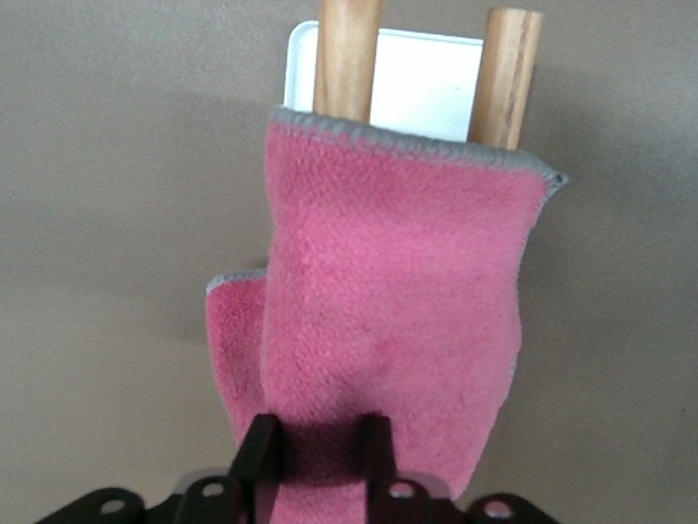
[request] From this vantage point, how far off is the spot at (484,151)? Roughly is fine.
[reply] around 14 cm
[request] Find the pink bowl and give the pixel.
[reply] pink bowl not found
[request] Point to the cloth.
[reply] (388,312)
